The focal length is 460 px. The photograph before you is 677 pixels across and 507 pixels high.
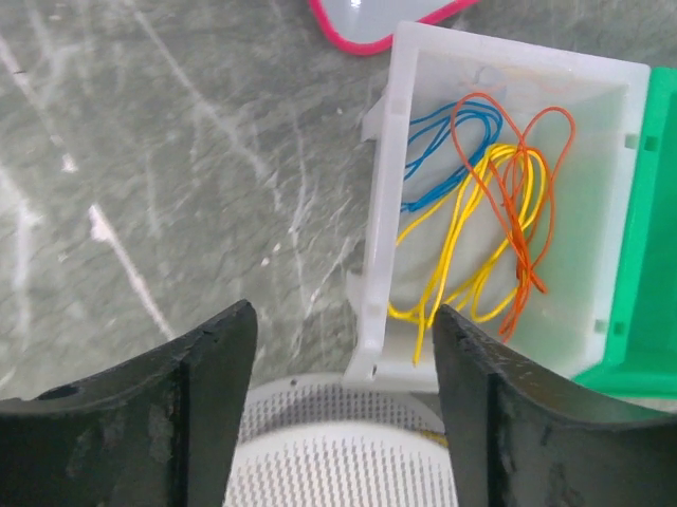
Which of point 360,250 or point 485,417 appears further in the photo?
point 360,250

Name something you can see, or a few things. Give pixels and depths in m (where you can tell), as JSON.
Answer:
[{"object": "thin orange-red cable", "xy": [520, 180]}, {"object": "white bin", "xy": [391, 158], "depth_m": 0.194}]

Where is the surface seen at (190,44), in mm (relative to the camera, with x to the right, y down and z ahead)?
(-81, -114, 254)

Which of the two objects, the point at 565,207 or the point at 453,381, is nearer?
the point at 453,381

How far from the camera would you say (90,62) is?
0.822 ft

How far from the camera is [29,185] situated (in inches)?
10.04

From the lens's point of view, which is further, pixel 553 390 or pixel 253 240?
pixel 253 240

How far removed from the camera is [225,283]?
0.271 m

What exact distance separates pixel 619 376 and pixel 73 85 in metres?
0.345

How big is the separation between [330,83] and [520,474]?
238 mm

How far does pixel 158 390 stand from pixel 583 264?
209 mm

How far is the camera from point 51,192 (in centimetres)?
25.7

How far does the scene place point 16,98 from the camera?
249 mm

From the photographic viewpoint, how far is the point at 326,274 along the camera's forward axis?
10.88 inches

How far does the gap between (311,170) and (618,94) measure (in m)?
0.161

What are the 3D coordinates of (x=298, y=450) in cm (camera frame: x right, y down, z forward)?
(-1.9, 9.4, 21.7)

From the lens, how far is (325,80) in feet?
0.862

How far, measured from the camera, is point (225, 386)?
0.118 meters
